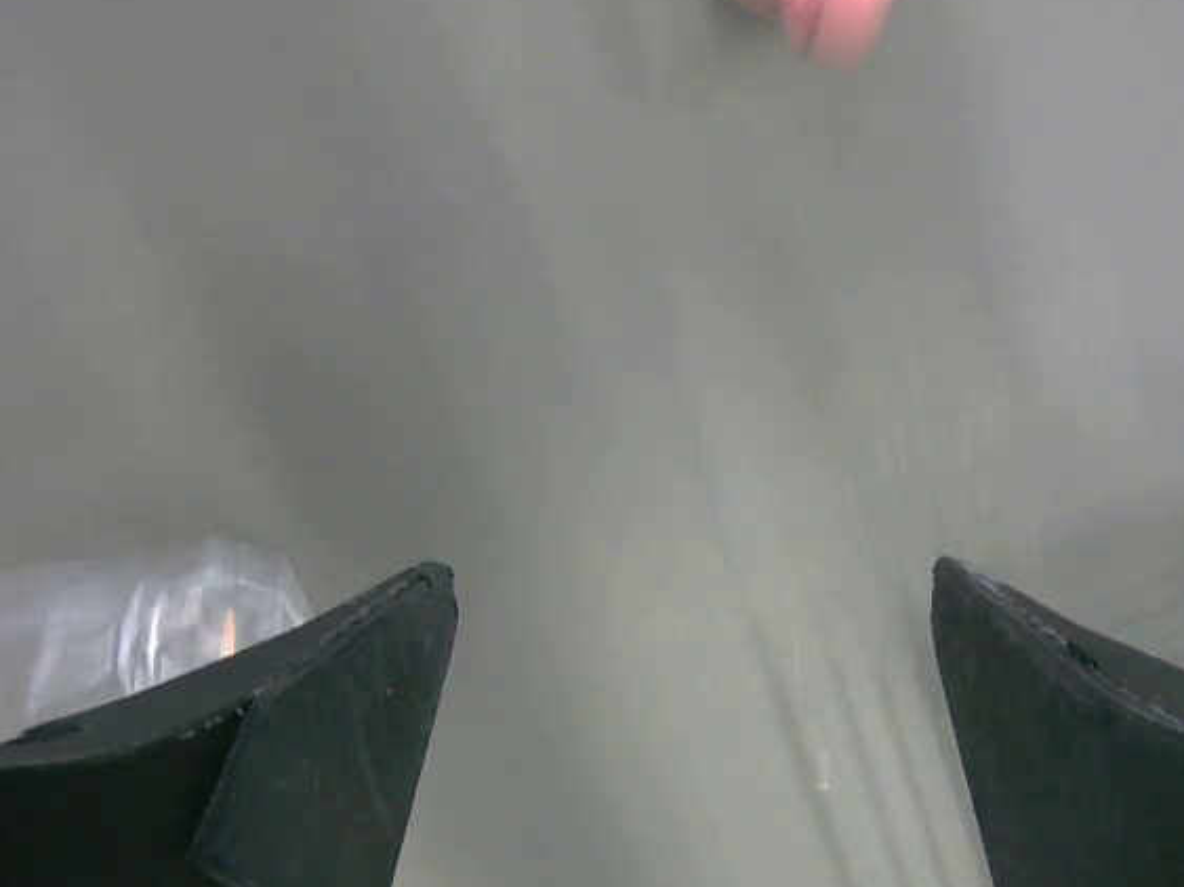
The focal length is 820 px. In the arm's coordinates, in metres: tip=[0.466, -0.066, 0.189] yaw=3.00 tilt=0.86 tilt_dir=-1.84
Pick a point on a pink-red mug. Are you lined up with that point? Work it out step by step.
Pink-red mug: at (810, 3)
Where the gripper would land if lowered straight down: (633, 515)
Error right in the picture ≈ 0.059 m
Error up in the picture ≈ 0.175 m
Picture right, in the arm's axes = (cos(yaw), sin(yaw)) = (cos(3.00), sin(3.00)) = (-0.990, 0.141)
Picture up, in the arm's axes = (-sin(yaw), cos(yaw)) = (-0.141, -0.990)
Move = error right × picture right + error up × picture up = 0.059 × (-0.990, 0.141) + 0.175 × (-0.141, -0.990) = (-0.083, -0.165) m
Goal = tip + move = (0.466, -0.066) + (-0.083, -0.165) = (0.383, -0.231) m
Distance to move = √((-0.083)² + (-0.165)²) = 0.185 m
Lined up (within 0.02 m)? 0.185 ≥ 0.02, so no
